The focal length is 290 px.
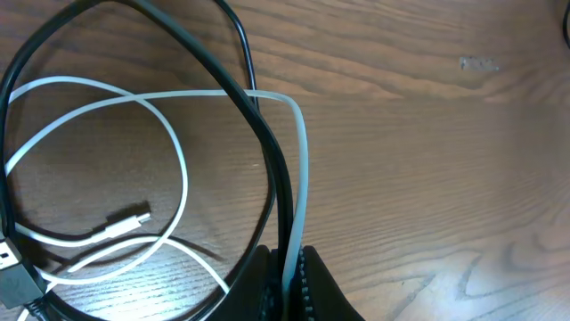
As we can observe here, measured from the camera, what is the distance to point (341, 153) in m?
0.246

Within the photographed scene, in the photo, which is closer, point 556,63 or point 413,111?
point 413,111

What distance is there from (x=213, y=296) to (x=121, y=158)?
0.107 meters

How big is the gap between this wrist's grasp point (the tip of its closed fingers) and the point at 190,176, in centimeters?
11.5

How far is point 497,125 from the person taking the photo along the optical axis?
36.0cm

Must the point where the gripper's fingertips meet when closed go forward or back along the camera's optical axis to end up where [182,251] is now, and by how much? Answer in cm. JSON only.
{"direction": "forward", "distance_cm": 8.9}

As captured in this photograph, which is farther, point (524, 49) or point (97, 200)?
point (524, 49)

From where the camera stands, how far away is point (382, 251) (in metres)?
0.264

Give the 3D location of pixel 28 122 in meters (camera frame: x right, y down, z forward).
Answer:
(-0.137, -0.020, 0.151)

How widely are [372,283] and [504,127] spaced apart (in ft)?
0.908

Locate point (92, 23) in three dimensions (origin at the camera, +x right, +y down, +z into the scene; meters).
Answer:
(-0.113, -0.079, 0.165)

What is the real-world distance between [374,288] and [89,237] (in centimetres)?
22.5

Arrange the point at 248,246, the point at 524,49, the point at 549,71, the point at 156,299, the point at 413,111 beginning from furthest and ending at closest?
the point at 549,71 → the point at 524,49 → the point at 413,111 → the point at 248,246 → the point at 156,299

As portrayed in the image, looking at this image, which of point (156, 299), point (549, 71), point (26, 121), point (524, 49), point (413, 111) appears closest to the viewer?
point (26, 121)

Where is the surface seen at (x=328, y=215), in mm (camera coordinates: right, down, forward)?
(34, 45, 238)

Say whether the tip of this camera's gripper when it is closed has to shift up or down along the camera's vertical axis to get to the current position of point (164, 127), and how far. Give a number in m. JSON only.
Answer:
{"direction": "up", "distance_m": 0.055}

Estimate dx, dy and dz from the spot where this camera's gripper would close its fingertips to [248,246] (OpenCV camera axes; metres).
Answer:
(-0.026, 0.027, 0.110)

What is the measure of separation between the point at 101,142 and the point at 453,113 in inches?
13.11

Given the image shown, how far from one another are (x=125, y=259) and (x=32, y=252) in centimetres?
4.4

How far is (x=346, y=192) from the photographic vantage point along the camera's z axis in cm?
24.7

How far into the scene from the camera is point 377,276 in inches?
10.26

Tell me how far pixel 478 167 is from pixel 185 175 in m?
0.328

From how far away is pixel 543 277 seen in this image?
1.325 feet

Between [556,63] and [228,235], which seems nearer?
[228,235]

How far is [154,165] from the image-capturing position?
0.586ft

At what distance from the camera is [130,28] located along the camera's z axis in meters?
0.174

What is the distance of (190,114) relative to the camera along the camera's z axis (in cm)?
18.9
